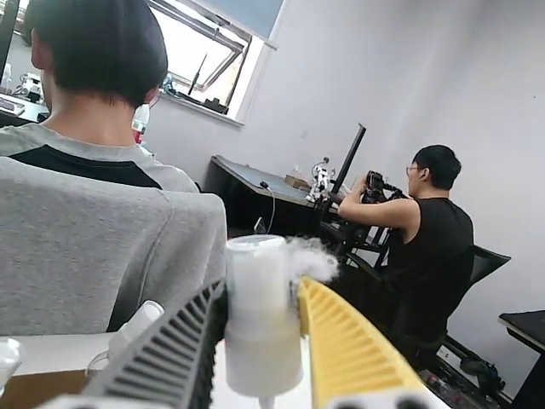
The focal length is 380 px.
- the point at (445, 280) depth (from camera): 1.58 m
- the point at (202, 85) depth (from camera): 2.26 m
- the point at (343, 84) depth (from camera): 2.73 m
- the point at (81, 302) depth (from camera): 0.44 m
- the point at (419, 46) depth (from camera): 2.92 m
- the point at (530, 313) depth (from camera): 1.54 m
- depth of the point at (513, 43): 2.50 m
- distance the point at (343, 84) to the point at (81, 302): 2.59 m
